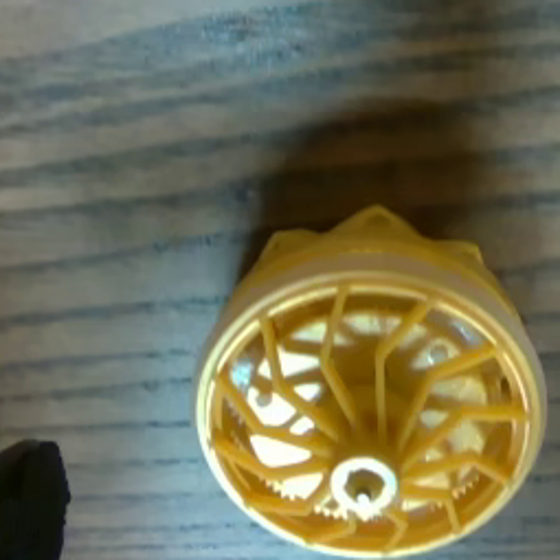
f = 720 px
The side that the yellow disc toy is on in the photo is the right.
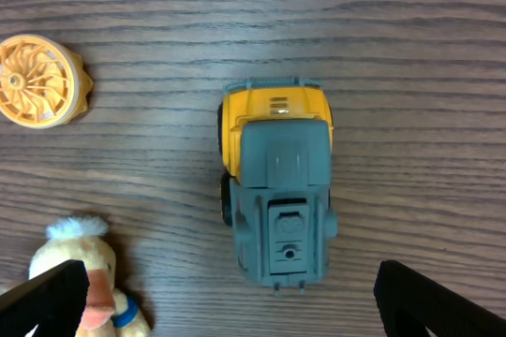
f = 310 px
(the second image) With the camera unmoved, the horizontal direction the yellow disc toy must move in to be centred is right.
